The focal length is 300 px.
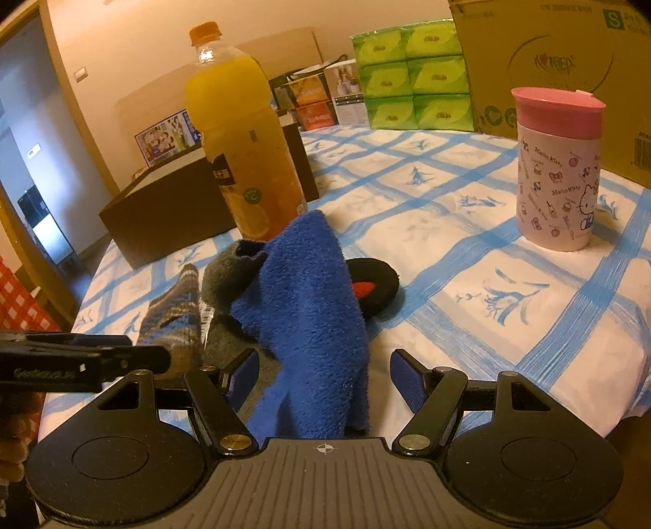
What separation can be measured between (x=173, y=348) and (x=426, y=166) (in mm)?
410

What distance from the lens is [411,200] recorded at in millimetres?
351

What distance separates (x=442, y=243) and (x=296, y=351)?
177mm

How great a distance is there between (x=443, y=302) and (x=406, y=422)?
0.100 meters

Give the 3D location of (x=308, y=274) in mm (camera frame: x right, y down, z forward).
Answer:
(-9, -4, 166)

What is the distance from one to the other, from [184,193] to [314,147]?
37.4 cm

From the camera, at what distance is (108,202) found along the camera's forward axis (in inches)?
91.99

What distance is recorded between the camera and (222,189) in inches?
11.76

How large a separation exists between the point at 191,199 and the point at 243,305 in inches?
10.57

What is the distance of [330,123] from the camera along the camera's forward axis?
837mm

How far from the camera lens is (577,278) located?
183 millimetres

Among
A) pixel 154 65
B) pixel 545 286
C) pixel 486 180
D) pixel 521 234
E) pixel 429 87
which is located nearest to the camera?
pixel 545 286

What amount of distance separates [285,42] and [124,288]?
1.887m

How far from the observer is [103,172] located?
1.440 m

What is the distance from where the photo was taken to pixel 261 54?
148.4cm

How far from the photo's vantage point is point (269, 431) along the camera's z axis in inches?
6.72

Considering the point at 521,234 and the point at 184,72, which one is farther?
the point at 184,72

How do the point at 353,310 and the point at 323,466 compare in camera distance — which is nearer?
the point at 323,466

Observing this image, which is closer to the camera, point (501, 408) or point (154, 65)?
point (501, 408)

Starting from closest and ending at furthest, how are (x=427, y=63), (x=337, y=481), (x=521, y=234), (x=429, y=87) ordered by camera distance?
(x=337, y=481), (x=521, y=234), (x=427, y=63), (x=429, y=87)

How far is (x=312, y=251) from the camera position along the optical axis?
0.168m

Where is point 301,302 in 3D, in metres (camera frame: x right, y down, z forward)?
(-0.013, 0.012, 0.168)

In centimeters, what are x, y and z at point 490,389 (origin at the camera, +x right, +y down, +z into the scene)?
(5.5, 3.6, 8.6)
